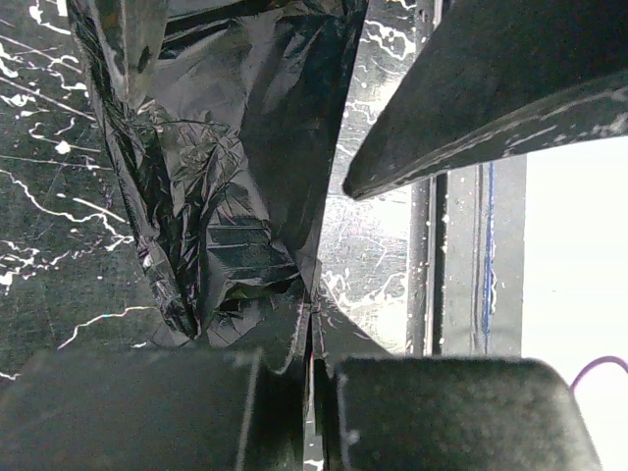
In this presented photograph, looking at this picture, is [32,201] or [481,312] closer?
[32,201]

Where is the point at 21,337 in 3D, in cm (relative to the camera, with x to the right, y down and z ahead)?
(-15.8, 5.3, 20.3)

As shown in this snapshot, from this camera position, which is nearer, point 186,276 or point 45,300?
point 186,276

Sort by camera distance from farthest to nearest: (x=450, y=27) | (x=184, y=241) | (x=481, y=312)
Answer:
(x=481, y=312) → (x=184, y=241) → (x=450, y=27)

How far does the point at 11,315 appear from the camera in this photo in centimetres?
20.1

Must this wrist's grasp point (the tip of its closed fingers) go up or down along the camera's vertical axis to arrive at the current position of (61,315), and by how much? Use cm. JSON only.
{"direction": "down", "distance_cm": 2.3}

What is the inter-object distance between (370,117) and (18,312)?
27.2 centimetres

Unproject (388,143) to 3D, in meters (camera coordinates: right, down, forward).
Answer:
(0.021, -0.027, 0.110)

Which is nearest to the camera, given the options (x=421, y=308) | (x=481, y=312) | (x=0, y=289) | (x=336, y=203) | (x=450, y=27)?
(x=450, y=27)

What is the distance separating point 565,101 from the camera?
6.4cm

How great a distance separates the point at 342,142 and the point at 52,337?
0.758ft

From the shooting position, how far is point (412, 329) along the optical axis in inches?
13.41

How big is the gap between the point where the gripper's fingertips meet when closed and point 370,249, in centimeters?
17.4

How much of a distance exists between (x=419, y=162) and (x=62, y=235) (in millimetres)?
205

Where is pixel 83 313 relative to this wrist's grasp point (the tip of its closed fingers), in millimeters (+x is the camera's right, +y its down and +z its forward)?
(-131, 23, 68)

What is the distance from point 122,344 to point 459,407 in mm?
238

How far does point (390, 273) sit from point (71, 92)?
0.26 metres

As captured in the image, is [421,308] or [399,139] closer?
[399,139]

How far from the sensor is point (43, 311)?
208 mm

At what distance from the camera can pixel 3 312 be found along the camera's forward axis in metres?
0.20

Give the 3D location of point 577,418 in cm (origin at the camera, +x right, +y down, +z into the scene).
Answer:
(2.1, 1.5, 3.1)

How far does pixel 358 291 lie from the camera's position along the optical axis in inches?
12.22

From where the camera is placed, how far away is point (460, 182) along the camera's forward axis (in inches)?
14.38

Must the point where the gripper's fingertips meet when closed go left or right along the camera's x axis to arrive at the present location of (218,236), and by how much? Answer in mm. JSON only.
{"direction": "left", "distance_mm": 35}

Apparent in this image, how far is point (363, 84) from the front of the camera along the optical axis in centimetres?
31.1

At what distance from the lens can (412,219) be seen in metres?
0.34

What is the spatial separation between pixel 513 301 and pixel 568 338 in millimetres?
120
